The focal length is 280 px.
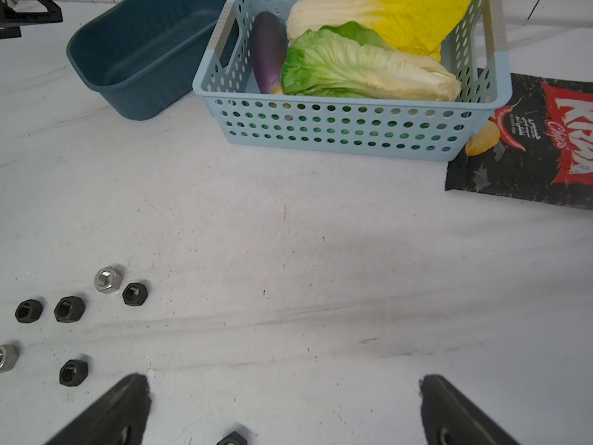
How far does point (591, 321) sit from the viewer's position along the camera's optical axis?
245 millimetres

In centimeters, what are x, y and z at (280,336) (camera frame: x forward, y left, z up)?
(26.4, 1.6, -10.0)

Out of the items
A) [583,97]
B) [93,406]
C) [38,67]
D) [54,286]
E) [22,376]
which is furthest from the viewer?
[38,67]

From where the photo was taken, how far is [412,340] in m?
0.25

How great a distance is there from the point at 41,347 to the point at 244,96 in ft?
1.05

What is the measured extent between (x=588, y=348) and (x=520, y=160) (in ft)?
0.55

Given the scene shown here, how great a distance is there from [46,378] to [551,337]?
0.47 metres

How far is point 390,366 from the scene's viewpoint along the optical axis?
0.24 meters

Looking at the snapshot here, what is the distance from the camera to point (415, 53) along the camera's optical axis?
304mm

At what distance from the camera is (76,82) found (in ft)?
1.52

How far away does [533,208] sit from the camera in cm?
29.1

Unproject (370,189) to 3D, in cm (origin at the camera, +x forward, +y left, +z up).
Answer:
(31.8, -8.2, 3.4)

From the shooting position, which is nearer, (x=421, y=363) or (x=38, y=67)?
(x=421, y=363)

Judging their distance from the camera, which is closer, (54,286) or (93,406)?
(93,406)

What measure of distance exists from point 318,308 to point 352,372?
0.192 feet

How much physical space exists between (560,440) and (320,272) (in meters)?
0.21

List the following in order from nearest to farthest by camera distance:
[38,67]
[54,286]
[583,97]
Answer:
[54,286], [583,97], [38,67]

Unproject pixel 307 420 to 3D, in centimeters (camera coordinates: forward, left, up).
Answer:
(23.4, -0.9, -15.5)

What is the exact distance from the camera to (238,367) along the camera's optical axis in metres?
0.26

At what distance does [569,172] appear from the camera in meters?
0.29

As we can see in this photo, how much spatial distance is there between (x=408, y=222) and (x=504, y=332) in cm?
11.9

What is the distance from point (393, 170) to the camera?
0.33 meters

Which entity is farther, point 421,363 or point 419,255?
point 419,255
